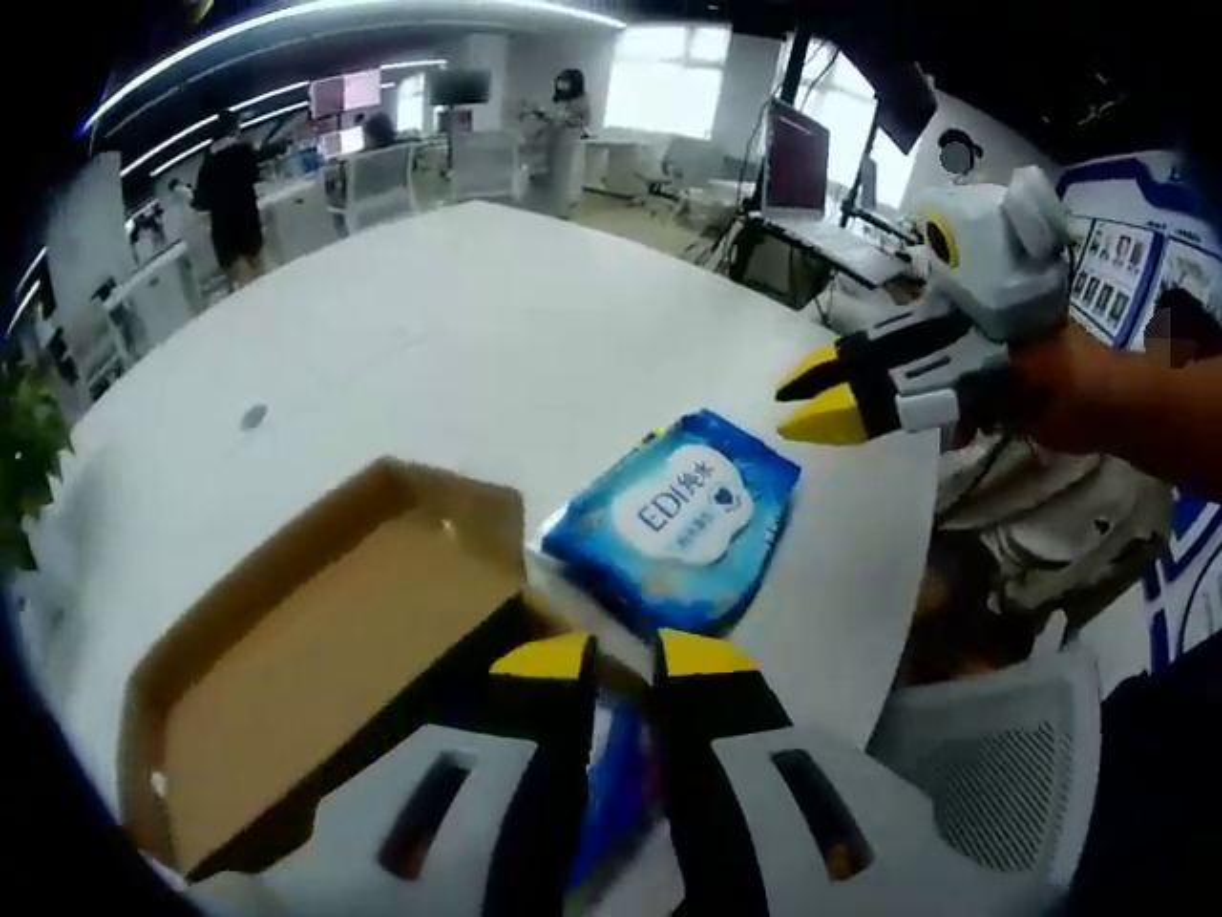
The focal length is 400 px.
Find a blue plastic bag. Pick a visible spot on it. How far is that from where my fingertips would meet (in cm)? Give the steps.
Where the fingertips would meet: pixel (618, 611), depth ≈ 12.4 cm
Blue plastic bag: pixel (673, 535), depth ≈ 24.1 cm
Ahead = object depth - fingertip depth = 24.1 - 12.4 = 11.7 cm
Right of the fingertips ≈ 3.1 cm
Down from the fingertips ≈ -0.2 cm
Total distance = √(ahead² + right² + down²) = √(11.7² + 3.1² + (-0.2)²) = 12.1 cm
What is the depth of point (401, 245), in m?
0.632
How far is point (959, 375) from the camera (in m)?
0.136
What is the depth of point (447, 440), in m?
0.316
